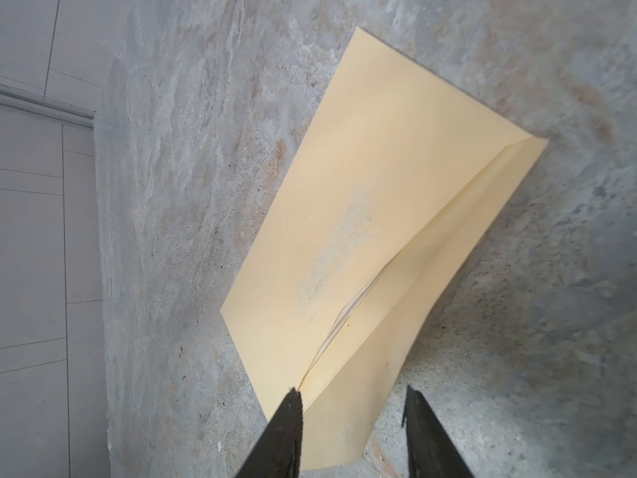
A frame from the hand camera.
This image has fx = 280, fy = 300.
> How long does the envelope at (x=411, y=165) measure from end to end? Use a full sentence.
Lengthwise, the envelope at (x=411, y=165) comes in at around 0.220 m.
